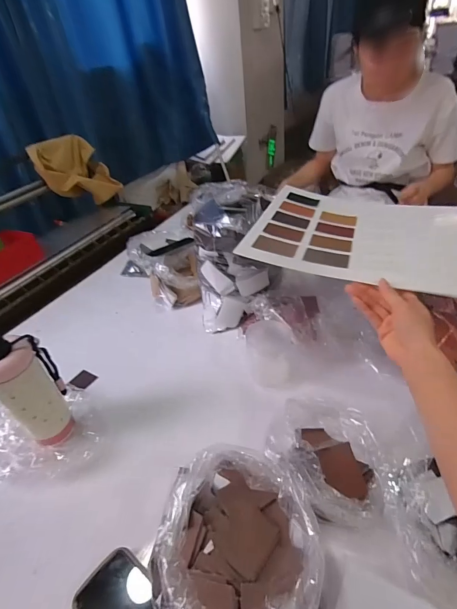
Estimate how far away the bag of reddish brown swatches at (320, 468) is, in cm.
51.3
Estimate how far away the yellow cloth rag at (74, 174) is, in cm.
136.6
